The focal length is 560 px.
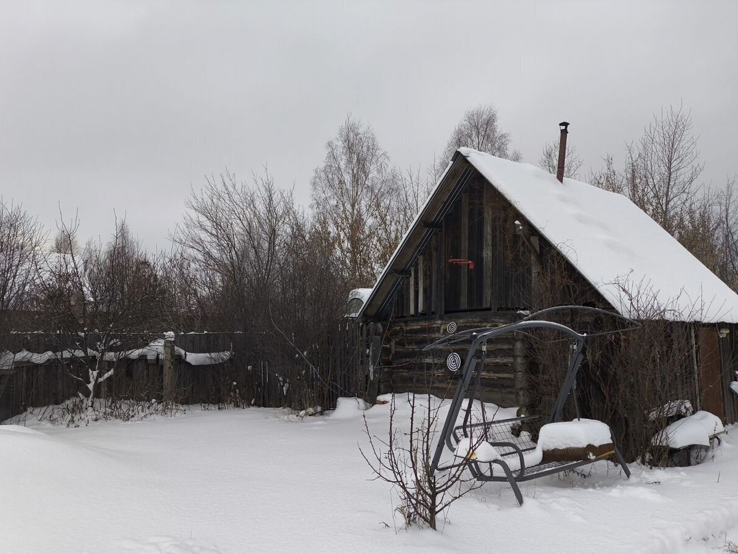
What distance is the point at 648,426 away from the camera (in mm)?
7490

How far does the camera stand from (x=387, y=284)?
12.7 metres

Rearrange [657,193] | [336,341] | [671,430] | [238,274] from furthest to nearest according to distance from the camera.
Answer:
1. [657,193]
2. [238,274]
3. [336,341]
4. [671,430]

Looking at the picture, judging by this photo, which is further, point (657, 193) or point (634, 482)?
point (657, 193)

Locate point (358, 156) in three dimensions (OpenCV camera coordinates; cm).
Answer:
(-57, -647, 3004)

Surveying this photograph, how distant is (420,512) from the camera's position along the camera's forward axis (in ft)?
15.9

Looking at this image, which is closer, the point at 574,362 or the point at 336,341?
the point at 574,362

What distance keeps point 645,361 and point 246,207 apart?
62.8ft

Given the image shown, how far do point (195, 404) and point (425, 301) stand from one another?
6.26 m

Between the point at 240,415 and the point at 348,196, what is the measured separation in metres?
18.7

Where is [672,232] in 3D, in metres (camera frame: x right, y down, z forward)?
(12.23, -1.80, 22.48)

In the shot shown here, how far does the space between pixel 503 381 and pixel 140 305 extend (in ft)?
24.9

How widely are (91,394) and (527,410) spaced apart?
8395mm

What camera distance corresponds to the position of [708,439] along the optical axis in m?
7.88

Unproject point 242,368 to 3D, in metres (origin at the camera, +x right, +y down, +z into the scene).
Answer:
(-3.07, 2.20, 13.59)

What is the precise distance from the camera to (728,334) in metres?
11.5

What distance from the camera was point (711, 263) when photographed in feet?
68.3

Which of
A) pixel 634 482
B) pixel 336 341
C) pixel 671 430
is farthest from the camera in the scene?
pixel 336 341

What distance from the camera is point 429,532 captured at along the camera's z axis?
4.70m

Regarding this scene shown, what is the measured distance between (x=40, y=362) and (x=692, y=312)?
12.1m

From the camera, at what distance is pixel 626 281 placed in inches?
315

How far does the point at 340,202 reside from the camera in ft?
95.1

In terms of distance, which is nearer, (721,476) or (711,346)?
(721,476)
